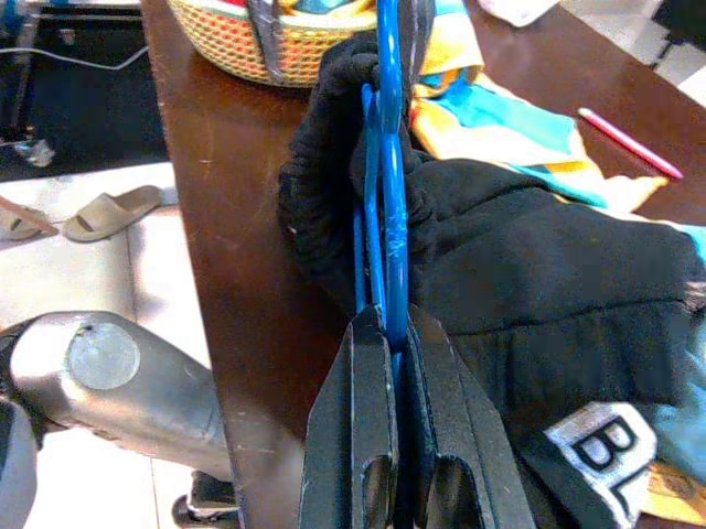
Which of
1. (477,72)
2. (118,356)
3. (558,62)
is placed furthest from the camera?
(558,62)

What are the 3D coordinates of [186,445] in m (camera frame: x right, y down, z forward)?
(-0.151, 0.176, 0.409)

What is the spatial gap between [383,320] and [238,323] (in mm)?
205

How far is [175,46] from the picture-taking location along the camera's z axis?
0.459 m

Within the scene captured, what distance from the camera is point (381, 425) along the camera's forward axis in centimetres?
6.8

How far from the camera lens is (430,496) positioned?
68mm

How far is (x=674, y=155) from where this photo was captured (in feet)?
1.616

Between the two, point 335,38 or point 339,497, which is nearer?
point 339,497

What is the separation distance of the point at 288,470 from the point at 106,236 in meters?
1.129

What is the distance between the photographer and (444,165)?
0.958 feet

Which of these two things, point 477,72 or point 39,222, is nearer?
point 477,72

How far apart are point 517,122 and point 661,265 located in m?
0.254

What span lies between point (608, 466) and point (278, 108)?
36.9cm

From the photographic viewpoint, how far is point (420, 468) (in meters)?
0.069

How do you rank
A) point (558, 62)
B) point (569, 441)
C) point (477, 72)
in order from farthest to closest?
point (558, 62) → point (477, 72) → point (569, 441)

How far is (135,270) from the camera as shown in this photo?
111.3cm

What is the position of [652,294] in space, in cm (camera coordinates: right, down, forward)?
(12.7, 1.7, 18.6)

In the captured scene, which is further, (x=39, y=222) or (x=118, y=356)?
(x=39, y=222)

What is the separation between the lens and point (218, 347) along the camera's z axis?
0.878 feet

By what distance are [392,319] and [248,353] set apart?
0.654 feet

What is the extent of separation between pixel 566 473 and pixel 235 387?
18.3 centimetres

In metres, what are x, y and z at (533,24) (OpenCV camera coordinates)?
(0.269, -0.339, 0.653)

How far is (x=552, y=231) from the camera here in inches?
9.03
